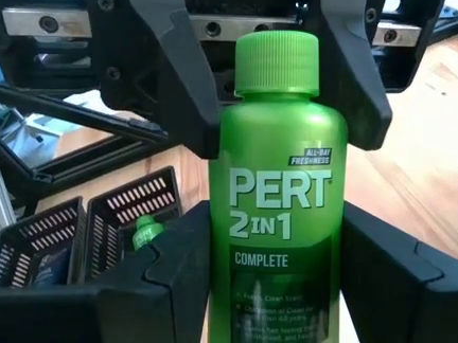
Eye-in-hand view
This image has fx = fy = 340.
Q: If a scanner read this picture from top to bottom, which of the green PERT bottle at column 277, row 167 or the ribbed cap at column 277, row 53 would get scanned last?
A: The green PERT bottle
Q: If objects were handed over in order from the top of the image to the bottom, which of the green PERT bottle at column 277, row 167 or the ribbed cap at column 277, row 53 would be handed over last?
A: The green PERT bottle
